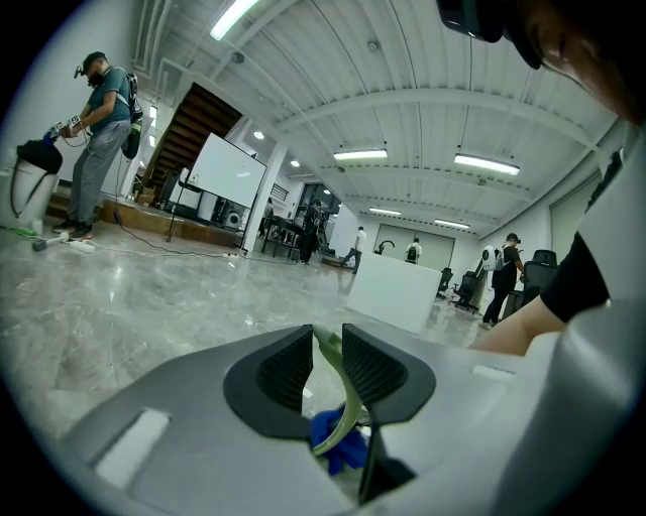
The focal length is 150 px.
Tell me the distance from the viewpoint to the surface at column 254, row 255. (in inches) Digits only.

103.4

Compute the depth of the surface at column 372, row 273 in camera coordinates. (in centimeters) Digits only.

131.2

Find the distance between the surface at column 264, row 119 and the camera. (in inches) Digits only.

91.4

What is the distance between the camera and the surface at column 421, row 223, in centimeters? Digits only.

509.0

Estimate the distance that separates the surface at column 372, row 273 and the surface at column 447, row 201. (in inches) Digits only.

164.2

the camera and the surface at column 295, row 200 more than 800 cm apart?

Nope

